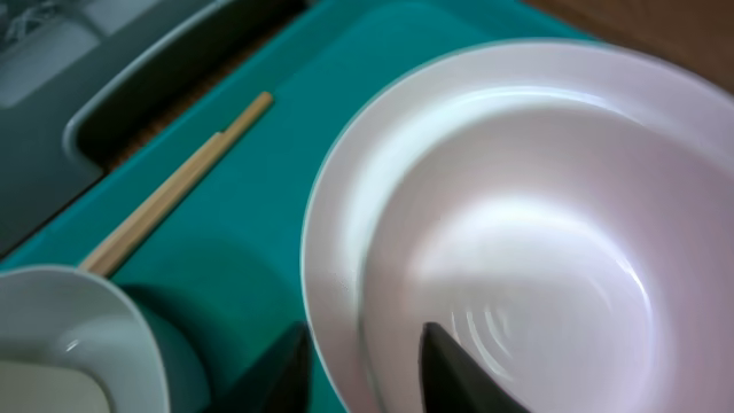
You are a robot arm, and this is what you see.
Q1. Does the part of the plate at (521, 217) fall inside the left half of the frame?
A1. no

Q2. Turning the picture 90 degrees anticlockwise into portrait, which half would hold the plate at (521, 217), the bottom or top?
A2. top

